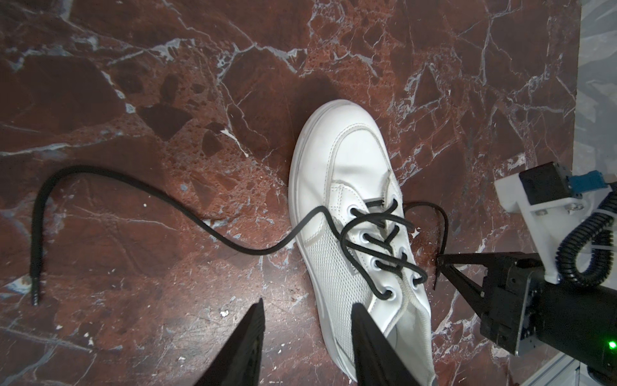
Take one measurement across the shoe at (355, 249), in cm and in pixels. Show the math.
Actual span: about 8.5 cm
Endpoints: (305, 264), (407, 235)
Span in the image = sqrt((407 - 305)^2 + (264 - 235)^2) = 106 px
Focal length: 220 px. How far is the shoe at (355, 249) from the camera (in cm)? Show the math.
Depth = focal length * actual span / span in the image = 220 * 8.5 / 106 = 17.6 cm
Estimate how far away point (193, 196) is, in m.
0.166
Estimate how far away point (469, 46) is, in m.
0.273
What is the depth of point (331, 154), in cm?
16.0
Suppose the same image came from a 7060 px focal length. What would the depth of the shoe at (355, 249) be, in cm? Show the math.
Depth = focal length * actual span / span in the image = 7060 * 8.5 / 106 = 566.1 cm
